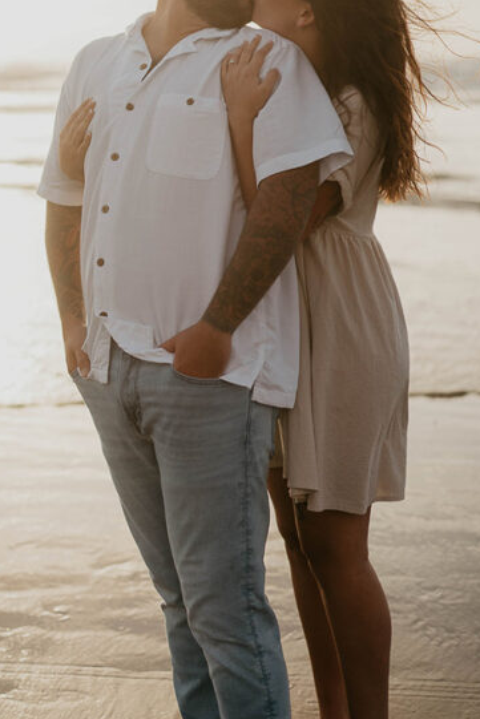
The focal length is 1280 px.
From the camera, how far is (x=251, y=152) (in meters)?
2.59

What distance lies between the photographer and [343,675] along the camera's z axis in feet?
10.1

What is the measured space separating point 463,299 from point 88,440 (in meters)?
3.89

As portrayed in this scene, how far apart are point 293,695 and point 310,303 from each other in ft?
4.16

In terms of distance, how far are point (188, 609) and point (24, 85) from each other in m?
49.0

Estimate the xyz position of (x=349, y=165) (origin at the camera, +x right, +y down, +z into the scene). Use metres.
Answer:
(0.24, -0.43, 2.79)

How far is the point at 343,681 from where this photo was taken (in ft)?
10.4

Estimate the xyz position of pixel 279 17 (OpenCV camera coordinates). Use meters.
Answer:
(0.09, -0.77, 2.83)

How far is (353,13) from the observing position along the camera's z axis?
280cm

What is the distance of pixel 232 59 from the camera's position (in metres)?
2.64

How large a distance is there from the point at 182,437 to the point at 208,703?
709 millimetres

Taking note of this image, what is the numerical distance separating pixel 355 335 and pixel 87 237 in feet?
2.12

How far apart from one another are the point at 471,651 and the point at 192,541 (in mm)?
1438

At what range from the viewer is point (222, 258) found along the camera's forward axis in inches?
104

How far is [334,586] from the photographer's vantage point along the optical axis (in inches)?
119

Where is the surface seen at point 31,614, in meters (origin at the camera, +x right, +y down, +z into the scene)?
(-0.64, 0.78, 3.99)

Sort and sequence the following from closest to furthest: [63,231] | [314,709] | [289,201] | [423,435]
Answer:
[289,201] → [63,231] → [314,709] → [423,435]

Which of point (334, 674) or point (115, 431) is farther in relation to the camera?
point (334, 674)

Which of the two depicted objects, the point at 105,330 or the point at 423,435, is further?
the point at 423,435

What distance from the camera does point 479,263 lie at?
33.6ft

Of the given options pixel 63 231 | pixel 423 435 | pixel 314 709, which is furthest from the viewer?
pixel 423 435

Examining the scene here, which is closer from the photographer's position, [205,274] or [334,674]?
[205,274]

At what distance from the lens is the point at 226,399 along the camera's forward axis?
2.63m
